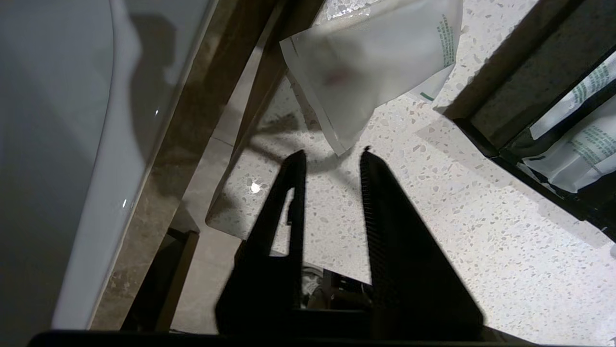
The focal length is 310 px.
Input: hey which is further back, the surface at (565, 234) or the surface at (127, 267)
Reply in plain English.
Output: Given the surface at (565, 234) and the surface at (127, 267), the farther one from the lens is the surface at (127, 267).
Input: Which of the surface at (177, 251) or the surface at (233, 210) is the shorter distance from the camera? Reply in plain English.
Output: Comparing the surface at (177, 251) with the surface at (233, 210), the nearer to the camera is the surface at (233, 210).
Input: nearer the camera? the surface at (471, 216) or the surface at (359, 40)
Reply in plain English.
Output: From the camera's viewpoint, the closer of the surface at (471, 216) and the surface at (359, 40) is the surface at (359, 40).
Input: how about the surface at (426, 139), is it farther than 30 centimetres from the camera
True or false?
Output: False.
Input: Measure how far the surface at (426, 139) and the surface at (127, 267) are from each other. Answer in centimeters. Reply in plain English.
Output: The real-world distance between the surface at (426, 139) and the surface at (127, 267) is approximately 60.7 centimetres.
